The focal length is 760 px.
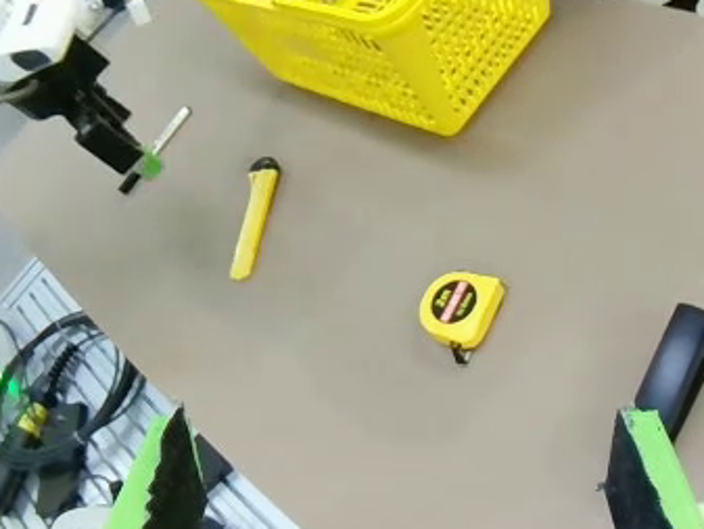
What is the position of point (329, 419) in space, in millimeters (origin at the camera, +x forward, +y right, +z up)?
(654, -20, -135)

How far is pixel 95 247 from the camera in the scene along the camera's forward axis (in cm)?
97.5

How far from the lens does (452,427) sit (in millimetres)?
587

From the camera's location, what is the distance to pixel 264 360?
729 mm

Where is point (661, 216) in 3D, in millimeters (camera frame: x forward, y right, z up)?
(579, 249, 36)

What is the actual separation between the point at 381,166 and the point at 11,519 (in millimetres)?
542

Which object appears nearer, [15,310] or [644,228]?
[644,228]

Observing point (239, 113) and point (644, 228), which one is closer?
point (644, 228)

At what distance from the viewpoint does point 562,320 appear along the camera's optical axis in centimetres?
58.2

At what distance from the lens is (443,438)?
1.924ft

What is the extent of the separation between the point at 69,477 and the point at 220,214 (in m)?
0.35

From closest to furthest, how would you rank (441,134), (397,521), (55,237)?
(397,521) < (441,134) < (55,237)

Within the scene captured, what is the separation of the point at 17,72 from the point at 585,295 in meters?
0.47

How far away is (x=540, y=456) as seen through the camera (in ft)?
1.76

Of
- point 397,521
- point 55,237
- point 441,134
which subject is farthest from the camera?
point 55,237

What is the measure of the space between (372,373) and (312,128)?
340 millimetres

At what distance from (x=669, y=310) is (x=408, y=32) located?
11.67 inches

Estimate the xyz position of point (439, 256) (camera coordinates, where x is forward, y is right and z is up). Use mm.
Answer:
(681, 79, 7)

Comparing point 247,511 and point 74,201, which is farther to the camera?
point 74,201

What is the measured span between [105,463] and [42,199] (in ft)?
1.78

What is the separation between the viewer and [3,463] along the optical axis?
73.5cm

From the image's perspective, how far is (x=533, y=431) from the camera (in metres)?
0.55

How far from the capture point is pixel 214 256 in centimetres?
85.0
